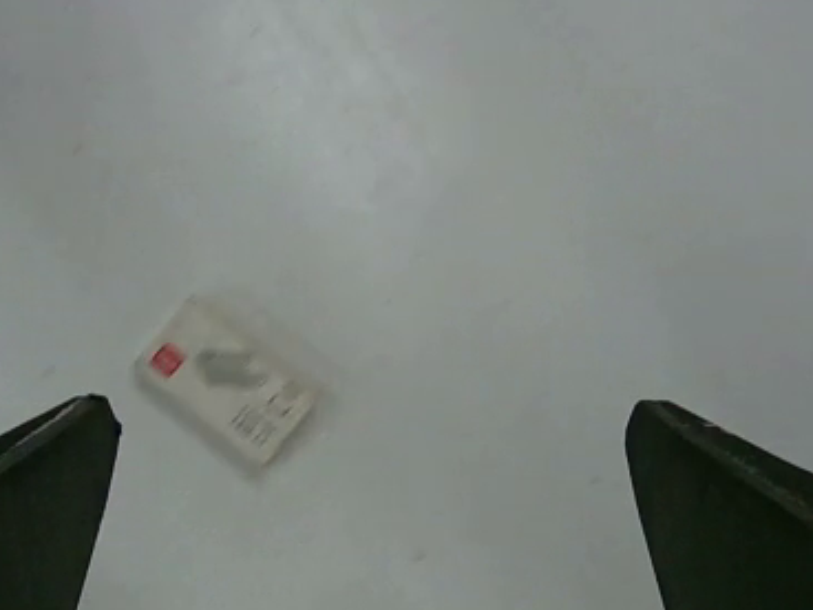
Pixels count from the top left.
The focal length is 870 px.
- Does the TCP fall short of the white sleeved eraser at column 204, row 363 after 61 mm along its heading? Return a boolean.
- true
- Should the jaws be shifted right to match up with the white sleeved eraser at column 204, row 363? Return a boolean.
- false
